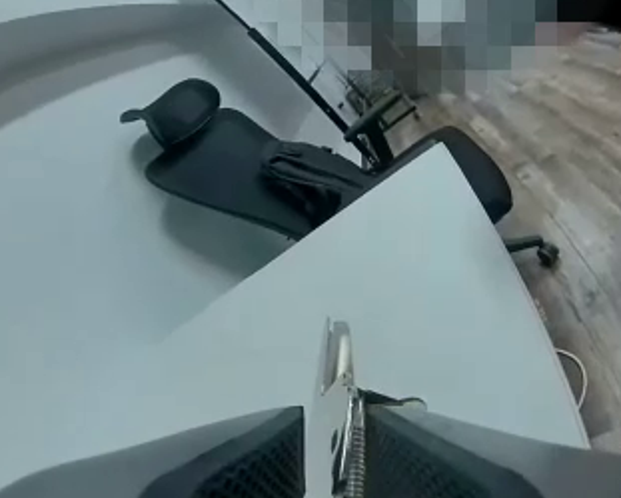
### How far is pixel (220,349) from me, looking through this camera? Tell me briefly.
Pixel (220,349) has a depth from the camera of 361 millimetres.

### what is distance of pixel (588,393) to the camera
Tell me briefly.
Pixel (588,393) appears at a camera distance of 603 millimetres.

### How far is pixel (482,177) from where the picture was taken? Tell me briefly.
By my estimate, pixel (482,177) is 745 millimetres from the camera.

